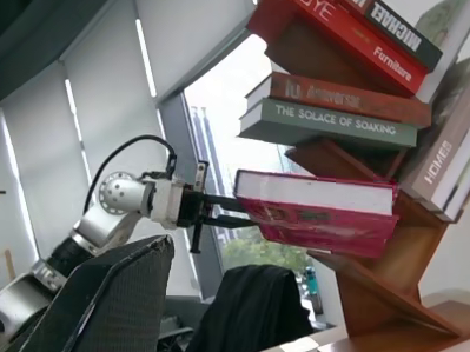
The longest side of the pink book is approximately 7 inches.
The picture puts the pink book at a depth of 21 inches.
